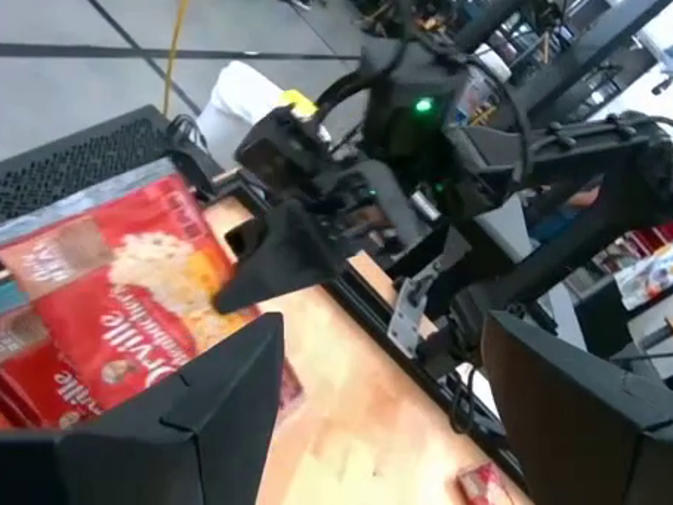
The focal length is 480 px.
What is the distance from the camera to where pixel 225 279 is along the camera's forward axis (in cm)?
29.3

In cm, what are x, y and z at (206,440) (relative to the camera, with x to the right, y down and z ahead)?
(-1.7, 2.4, 6.2)

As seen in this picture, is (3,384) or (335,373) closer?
(3,384)

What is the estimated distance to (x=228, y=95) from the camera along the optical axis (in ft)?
4.945

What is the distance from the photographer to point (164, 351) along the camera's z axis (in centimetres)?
26.2

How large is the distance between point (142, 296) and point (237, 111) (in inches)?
52.59

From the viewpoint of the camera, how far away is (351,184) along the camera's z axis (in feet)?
0.910

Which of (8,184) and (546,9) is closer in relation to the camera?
(8,184)

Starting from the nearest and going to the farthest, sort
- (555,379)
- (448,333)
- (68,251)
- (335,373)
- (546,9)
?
(555,379)
(68,251)
(335,373)
(448,333)
(546,9)

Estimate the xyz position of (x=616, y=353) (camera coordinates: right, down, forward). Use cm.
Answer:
(211.5, 76.0, 357.5)

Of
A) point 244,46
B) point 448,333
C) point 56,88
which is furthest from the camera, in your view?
point 244,46

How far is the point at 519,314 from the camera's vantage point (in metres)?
0.607

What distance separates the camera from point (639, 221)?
486mm

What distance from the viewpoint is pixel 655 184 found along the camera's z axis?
17.54 inches

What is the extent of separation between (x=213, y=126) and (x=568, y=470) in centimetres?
159.1

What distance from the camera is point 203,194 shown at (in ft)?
1.822

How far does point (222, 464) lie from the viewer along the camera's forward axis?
0.222ft

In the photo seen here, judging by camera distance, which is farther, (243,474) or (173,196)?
(173,196)

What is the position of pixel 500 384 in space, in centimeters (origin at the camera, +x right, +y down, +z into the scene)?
(3.3, 2.6, 9.5)

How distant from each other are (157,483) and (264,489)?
15.23 inches

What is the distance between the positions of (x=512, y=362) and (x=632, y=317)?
4.722m

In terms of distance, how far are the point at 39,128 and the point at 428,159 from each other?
1.698 metres

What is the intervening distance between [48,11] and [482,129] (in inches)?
93.29
